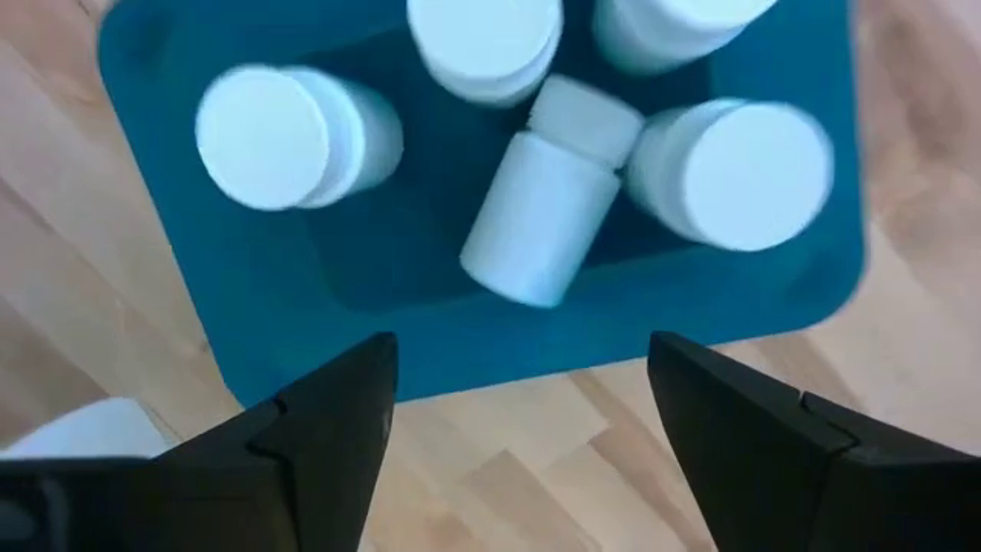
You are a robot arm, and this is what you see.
Do we move right or left to line up with the white ribbed cap at column 580, row 120? Right
The white ribbed cap at column 580, row 120 — how far ahead of the fingertips along the approach axis in m? 0.065m
Need the vertical delta between the gripper's pointing axis and the white ribbed cap at column 580, row 120 in end-effector coordinates. Use m. Up: 0.045m
